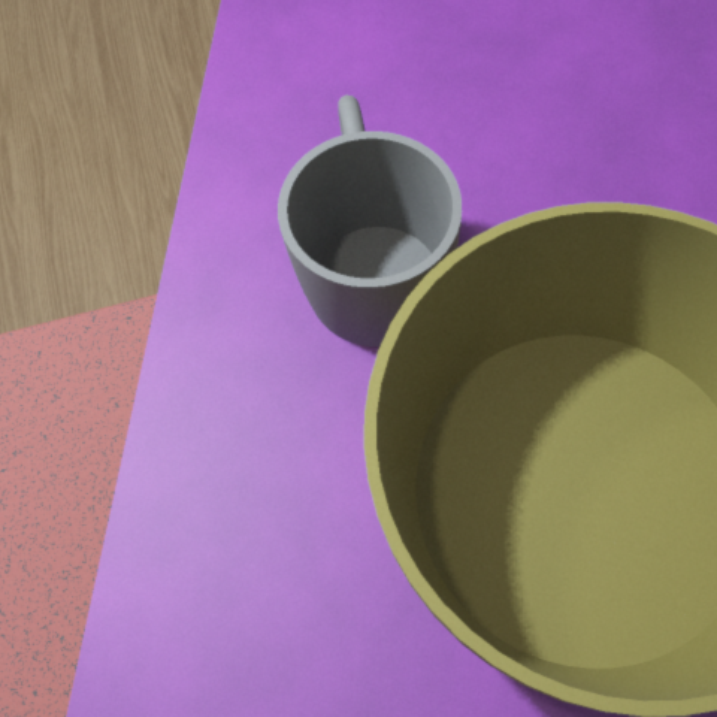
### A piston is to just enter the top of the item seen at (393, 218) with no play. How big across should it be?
Roughly 7 centimetres.

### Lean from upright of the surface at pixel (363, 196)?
Roughly 4 deg.

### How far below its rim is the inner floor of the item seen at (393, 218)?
Roughly 6 centimetres.

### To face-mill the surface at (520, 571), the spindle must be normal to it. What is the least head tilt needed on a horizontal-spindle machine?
Roughly 90 deg.

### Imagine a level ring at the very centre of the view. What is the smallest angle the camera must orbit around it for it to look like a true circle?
Roughly 24 deg.

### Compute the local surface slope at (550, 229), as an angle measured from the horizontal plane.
Roughly 88 deg.

